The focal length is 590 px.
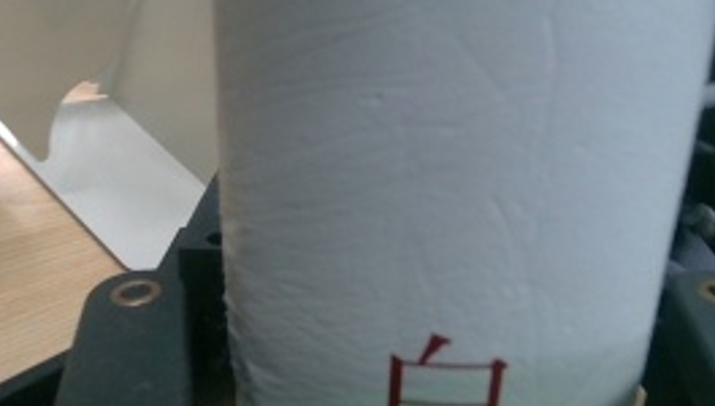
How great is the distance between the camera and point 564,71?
53 mm

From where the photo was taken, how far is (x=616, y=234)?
0.062 metres

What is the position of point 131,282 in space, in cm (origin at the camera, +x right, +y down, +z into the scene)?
(-3.0, 1.0, 7.6)

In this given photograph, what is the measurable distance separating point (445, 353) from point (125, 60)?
1.135 ft

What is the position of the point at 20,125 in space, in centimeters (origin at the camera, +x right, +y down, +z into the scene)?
(-16.1, -3.7, 27.0)

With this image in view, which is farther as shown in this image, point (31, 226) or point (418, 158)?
point (31, 226)

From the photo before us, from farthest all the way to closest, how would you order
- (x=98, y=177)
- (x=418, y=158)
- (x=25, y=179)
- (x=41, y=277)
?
(x=98, y=177), (x=25, y=179), (x=41, y=277), (x=418, y=158)

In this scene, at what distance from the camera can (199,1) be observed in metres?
0.316

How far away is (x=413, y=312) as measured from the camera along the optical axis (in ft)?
0.207

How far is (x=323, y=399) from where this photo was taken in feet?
0.225

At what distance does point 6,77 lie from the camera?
265 mm

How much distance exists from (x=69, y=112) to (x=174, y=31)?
0.269ft

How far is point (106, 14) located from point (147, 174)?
0.417 ft

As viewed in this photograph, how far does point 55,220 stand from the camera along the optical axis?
0.278m

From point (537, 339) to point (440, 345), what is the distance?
11 millimetres

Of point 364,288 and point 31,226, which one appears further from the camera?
point 31,226

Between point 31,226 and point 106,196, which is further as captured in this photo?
point 106,196

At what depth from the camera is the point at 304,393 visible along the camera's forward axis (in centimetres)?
6.9

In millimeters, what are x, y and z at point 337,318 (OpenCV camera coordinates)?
(-2, 12, 64)

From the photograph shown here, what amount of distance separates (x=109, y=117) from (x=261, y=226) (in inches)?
13.05

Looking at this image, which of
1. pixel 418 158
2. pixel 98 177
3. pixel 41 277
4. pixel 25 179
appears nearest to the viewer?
pixel 418 158

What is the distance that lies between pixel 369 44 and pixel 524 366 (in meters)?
0.039

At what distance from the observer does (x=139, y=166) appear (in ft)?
1.104
